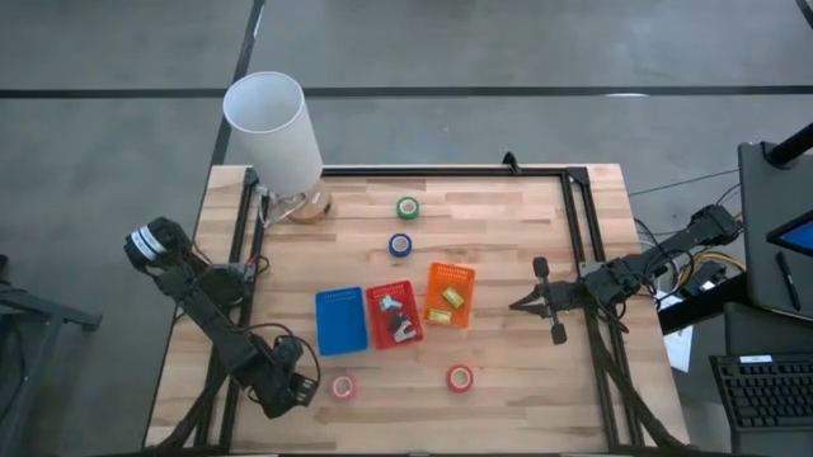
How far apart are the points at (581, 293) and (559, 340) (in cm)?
10.9
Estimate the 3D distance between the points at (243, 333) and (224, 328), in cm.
3.5
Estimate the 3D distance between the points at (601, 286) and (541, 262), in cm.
14.1
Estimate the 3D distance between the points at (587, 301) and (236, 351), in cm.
69.9
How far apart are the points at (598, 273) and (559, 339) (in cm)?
15.9
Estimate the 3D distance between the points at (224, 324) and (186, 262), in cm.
12.6
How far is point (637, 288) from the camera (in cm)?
83.3
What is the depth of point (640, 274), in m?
0.83
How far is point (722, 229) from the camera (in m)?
0.86
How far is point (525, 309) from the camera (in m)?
0.89
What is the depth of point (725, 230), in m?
0.86
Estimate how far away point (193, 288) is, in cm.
67.2
